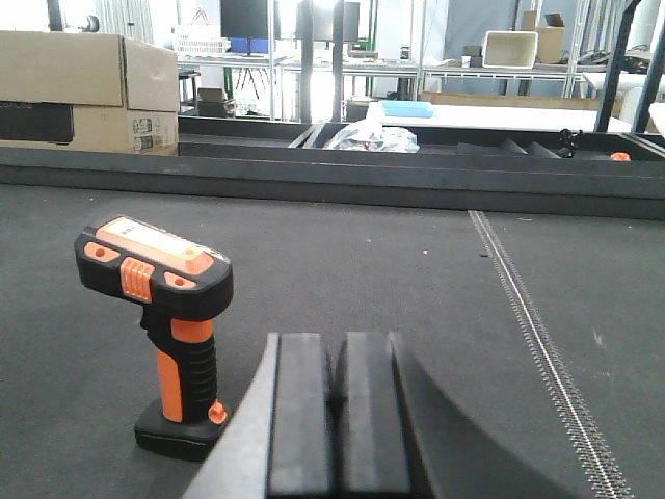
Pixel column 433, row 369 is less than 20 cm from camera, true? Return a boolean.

false

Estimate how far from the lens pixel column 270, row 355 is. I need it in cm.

10.5 cm

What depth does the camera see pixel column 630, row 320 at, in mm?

612 mm

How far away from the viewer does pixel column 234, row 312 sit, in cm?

60.9 cm

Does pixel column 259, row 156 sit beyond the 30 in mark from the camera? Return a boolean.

true

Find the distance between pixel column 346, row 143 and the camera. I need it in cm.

159.7 cm

